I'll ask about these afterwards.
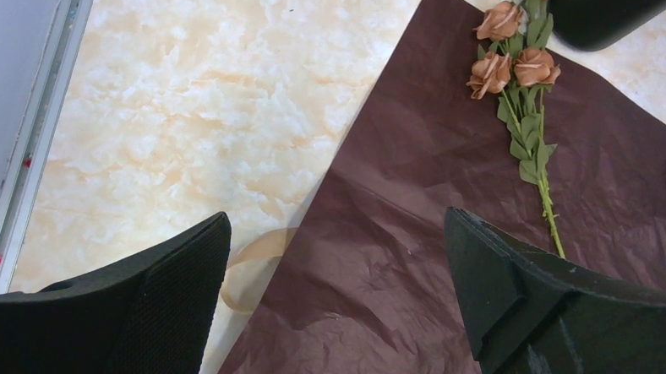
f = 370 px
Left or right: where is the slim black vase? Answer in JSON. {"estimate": "right"}
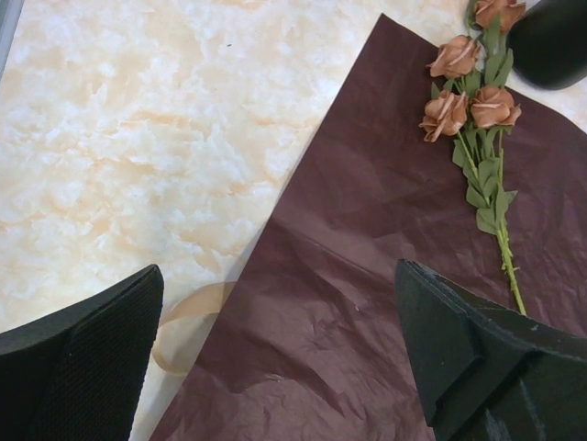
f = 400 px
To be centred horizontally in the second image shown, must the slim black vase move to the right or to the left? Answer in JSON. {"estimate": "left"}
